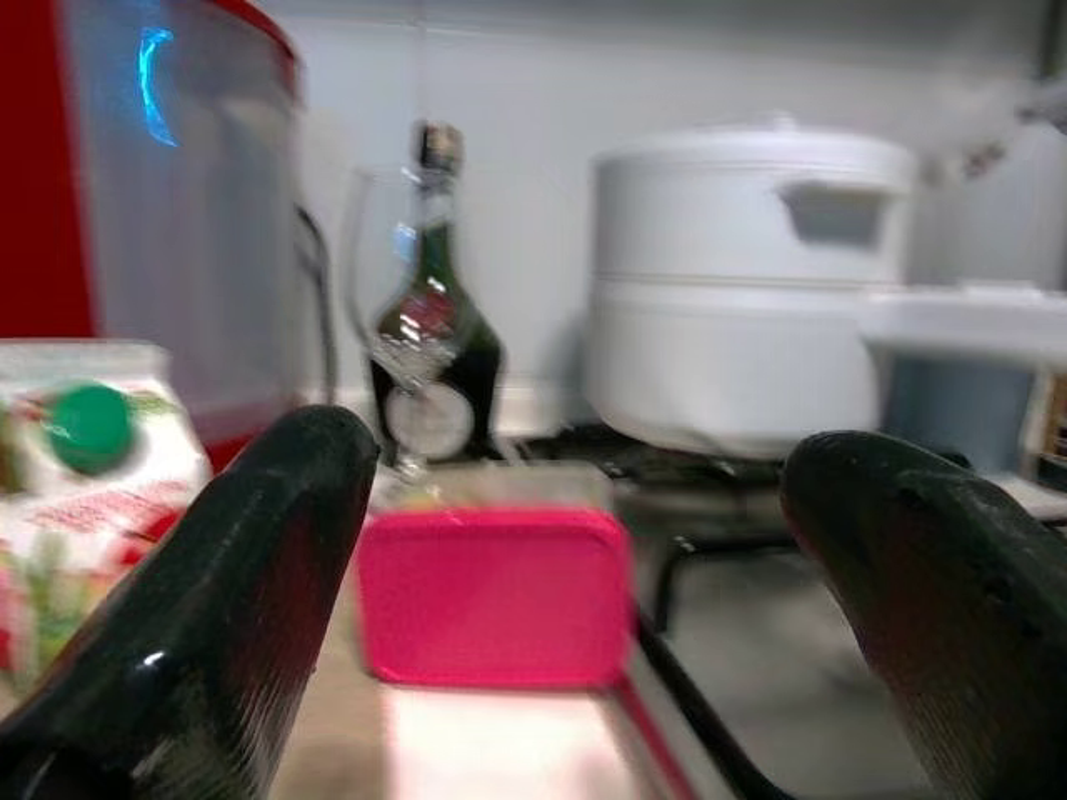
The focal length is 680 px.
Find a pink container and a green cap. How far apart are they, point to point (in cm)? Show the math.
Pink container: pixel (487, 599), depth ≈ 22.5 cm
Green cap: pixel (90, 429), depth ≈ 23.5 cm
Gap across the image ≈ 15.0 cm
Depth gap = 23.5 − 22.5 = 1.0 cm
Straight-line distance = √(gap across the image² + depth gap²) = √(15.0² + 1.0²) = 15.0 cm
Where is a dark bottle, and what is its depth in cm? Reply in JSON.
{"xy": [445, 425], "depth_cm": 46.2}
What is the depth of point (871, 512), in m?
0.079
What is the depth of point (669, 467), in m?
0.436
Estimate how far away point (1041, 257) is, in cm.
47.1
